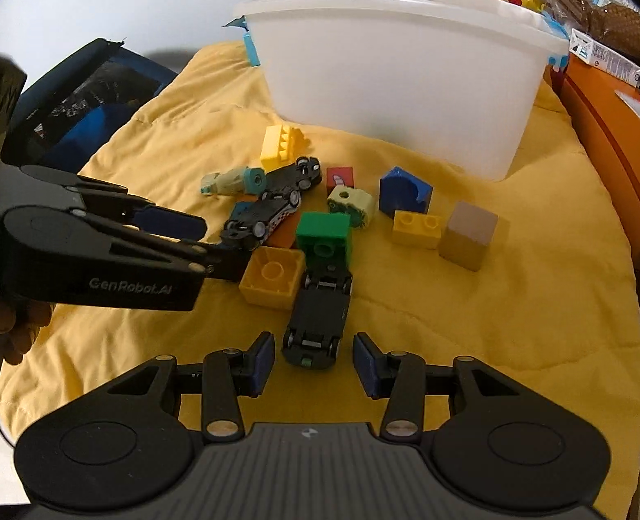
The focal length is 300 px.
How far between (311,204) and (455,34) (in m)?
0.161

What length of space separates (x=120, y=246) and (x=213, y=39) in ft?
3.159

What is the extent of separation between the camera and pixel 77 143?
467 millimetres

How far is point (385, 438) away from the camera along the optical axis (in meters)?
0.054

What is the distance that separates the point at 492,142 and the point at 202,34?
947mm

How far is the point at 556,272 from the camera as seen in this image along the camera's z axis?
166 mm

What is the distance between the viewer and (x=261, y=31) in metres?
0.210

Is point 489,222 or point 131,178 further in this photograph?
point 131,178

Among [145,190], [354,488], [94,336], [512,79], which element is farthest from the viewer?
[145,190]

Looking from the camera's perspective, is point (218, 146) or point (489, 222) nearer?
point (489, 222)

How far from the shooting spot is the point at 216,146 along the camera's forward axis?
285 millimetres

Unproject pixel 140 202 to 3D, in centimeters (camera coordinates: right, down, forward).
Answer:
(-11.3, -3.7, 16.5)

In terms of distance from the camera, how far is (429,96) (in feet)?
0.637

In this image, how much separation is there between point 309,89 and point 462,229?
0.183m

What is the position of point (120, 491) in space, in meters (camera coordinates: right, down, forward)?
(-0.034, 0.039, 0.031)

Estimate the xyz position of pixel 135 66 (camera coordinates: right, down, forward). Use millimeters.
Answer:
(-477, -510, 565)

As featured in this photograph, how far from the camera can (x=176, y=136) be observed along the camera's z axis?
310mm

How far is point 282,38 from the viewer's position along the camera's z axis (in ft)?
0.685

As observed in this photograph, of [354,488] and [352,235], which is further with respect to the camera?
[352,235]

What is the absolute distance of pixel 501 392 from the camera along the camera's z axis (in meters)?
0.067

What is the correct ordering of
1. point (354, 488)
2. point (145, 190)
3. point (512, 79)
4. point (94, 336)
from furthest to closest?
point (145, 190), point (94, 336), point (512, 79), point (354, 488)

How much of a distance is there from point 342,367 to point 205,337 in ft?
0.286

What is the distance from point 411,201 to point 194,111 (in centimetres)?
32.0
